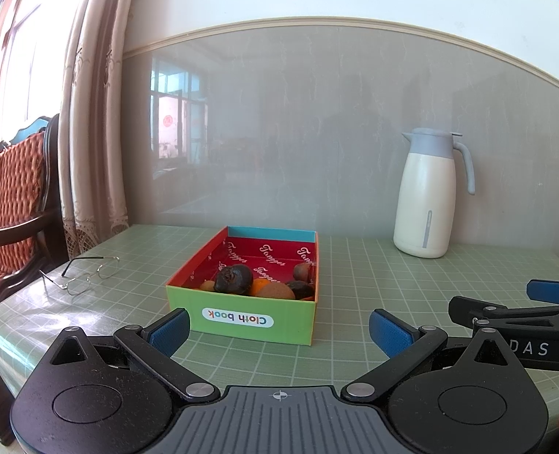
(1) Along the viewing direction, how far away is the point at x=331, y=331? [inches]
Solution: 12.0
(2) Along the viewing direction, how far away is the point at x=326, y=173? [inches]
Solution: 25.3
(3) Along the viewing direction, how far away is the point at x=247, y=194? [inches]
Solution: 27.2
